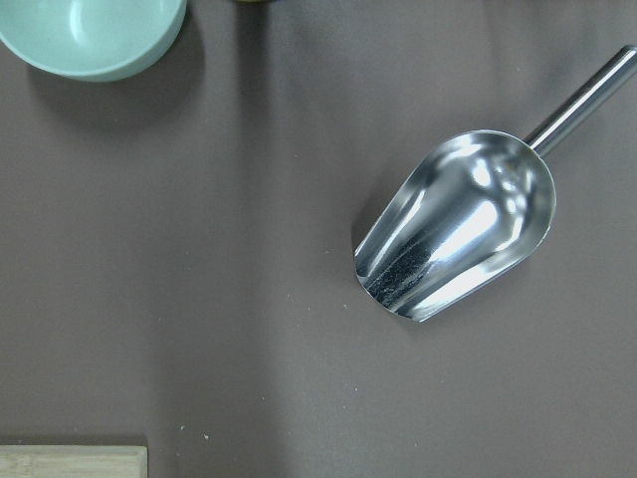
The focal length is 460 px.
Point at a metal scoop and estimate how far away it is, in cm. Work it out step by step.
Pixel: (472, 211)
Endpoints: (476, 130), (544, 236)
Size in pixels = sqrt((544 - 476)**2 + (236 - 130)**2) = 126 px
Physical size ~ 8.6 cm
Depth = focal length * physical size / size in pixels = 460 * 8.6 / 126 = 31.4 cm
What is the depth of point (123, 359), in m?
0.346
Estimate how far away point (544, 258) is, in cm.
35.1
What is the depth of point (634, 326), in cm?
35.0
